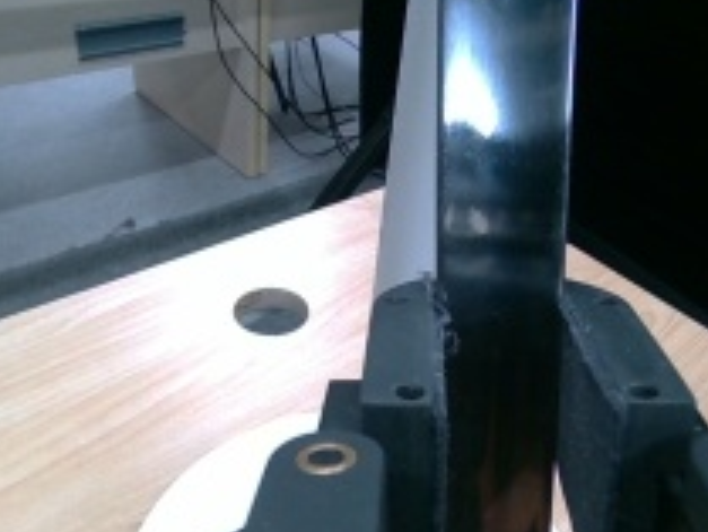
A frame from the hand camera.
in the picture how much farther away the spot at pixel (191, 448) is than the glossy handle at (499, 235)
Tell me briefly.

Something like 30.5 cm.

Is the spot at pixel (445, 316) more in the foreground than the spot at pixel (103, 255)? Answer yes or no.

Yes.

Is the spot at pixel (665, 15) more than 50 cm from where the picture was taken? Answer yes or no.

Yes.

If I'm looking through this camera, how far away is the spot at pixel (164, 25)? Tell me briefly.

About 147.0 cm.

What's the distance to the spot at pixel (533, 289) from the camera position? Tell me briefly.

Roughly 9.4 cm from the viewpoint.

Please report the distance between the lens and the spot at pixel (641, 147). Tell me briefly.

It's roughly 126.5 cm from the lens.

